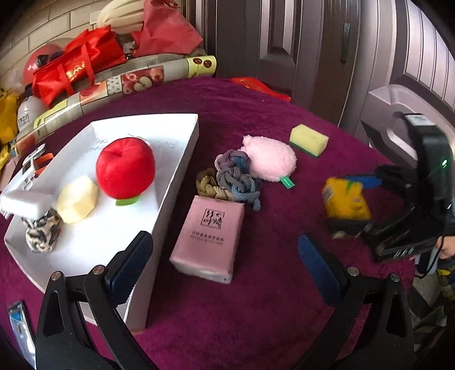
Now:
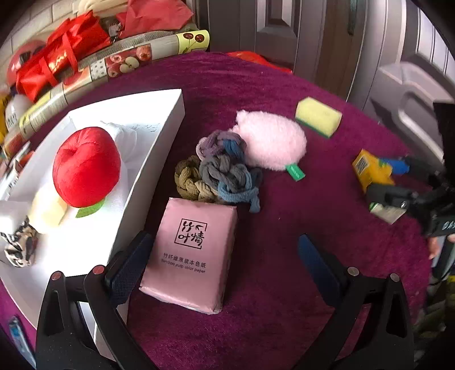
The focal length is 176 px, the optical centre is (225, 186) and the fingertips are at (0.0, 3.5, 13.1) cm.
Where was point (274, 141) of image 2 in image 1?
[271, 158]
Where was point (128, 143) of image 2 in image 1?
[155, 154]
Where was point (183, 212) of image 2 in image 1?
[207, 204]
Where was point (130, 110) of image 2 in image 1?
[152, 127]
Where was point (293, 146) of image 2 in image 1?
[285, 163]
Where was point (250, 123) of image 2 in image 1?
[254, 145]
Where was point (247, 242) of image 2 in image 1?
[250, 231]
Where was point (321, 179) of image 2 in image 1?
[308, 188]
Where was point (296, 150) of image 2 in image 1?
[288, 166]
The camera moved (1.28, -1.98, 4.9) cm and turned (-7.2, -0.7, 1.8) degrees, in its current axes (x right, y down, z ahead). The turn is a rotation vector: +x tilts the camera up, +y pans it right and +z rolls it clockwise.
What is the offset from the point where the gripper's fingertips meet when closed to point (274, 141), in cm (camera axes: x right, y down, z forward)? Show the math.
Same point in image 1: (271, 158)
Lens distortion: small
Corrected for the turn = (271, 158) rotated by (7.2, 0.7, -1.8) degrees = (273, 133)
Disparity in y = 133 - 141 = -8 px, too small to triangulate
Depth by eye ≈ 14.4 cm
Right of the camera ≈ 4.3 cm
Down from the camera ≈ -3.9 cm
From the fingertips = (right, down, depth) - fingertips = (4.3, -3.9, 14.4) - (0.0, 3.5, 13.1) = (4.3, -7.4, 1.3) cm
Between the fingers? no
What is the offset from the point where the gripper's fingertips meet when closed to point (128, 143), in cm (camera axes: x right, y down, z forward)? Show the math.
Same point in image 1: (155, 154)
Lens distortion: too large to triangulate
Depth by eye ≈ 16.5 cm
Right of the camera ≈ -10.4 cm
Down from the camera ≈ -4.6 cm
From the fingertips = (right, down, depth) - fingertips = (-10.4, -4.6, 16.5) - (0.0, 3.5, 13.1) = (-10.4, -8.1, 3.4) cm
Between the fingers? no
